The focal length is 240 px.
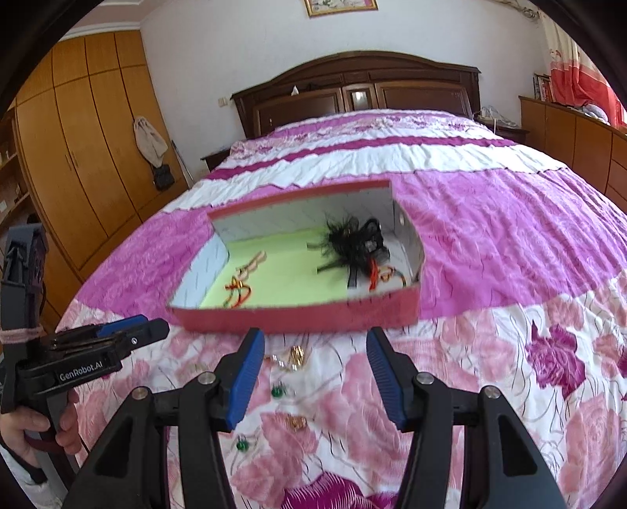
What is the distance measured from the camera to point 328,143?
925mm

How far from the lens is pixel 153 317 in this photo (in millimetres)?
298

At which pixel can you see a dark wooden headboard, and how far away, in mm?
(353, 89), 1400 mm

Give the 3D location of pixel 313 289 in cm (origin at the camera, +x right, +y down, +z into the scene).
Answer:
(-0.1, 2.0, 27.5)

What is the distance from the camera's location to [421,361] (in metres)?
0.18

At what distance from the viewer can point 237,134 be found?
1854mm

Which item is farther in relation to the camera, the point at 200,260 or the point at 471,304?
the point at 200,260

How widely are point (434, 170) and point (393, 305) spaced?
1.476 ft

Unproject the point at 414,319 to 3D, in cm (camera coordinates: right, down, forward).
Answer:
(9.1, 4.3, 20.2)

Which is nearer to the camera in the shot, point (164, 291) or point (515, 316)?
point (515, 316)

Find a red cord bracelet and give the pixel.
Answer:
[237, 292]

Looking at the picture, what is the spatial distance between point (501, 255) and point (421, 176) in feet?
0.93

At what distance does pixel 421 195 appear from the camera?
0.38 meters

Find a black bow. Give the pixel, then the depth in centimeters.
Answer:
[355,244], 26.1 centimeters

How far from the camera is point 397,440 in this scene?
0.13 meters

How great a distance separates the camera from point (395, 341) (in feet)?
0.66

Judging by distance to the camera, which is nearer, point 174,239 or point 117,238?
point 174,239

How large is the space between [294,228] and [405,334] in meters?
0.21

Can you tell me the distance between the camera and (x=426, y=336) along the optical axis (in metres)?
0.20

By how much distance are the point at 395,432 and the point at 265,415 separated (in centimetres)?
10.6

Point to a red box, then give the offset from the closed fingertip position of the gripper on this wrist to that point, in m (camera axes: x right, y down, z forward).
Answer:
(298,319), offset (-0.015, 0.005, 0.080)
